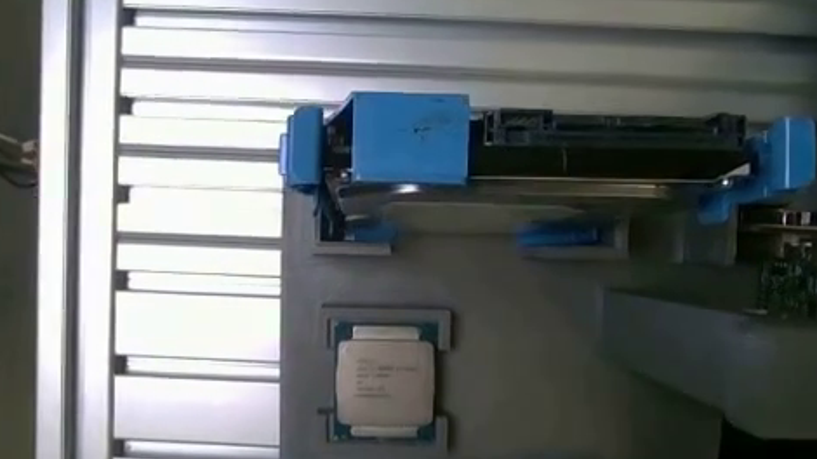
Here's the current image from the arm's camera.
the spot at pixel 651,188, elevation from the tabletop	15 centimetres
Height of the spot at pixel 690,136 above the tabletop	15 centimetres
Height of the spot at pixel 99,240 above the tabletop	0 centimetres
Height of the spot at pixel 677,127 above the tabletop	15 centimetres
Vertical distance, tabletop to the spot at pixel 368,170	16 centimetres
